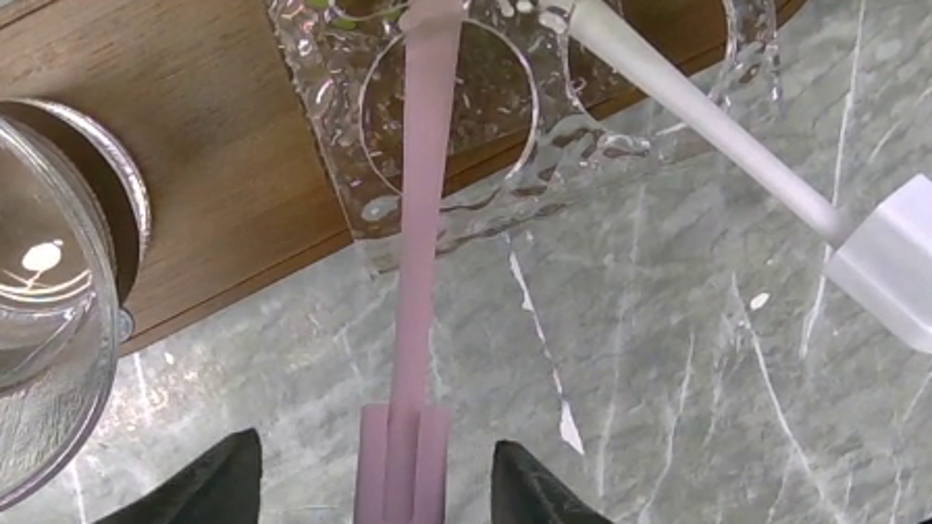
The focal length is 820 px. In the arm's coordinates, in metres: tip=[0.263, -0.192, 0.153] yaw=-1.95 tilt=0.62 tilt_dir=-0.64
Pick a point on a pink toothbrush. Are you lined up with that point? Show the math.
Pink toothbrush: at (404, 435)
Spot straight below the gripper: (376, 455)
Error right in the picture ~ 0.004 m
Error up in the picture ~ 0.007 m
Picture right, in the arm's axes = (cos(yaw), sin(yaw)) = (cos(-1.95), sin(-1.95)) = (-0.370, -0.929)
Picture up, in the arm's axes = (-sin(yaw), cos(yaw)) = (0.929, -0.370)
Move = error right * picture right + error up * picture up = 0.004 * (-0.370, -0.929) + 0.007 * (0.929, -0.370) = (0.005, -0.006) m
Target = tip + move = (0.263, -0.192) + (0.005, -0.006) = (0.268, -0.198) m
Distance to move = sqrt(0.005**2 + (-0.006)**2) = 0.008 m
Lined up (within 0.02 m)? 0.008 < 0.02, so yes
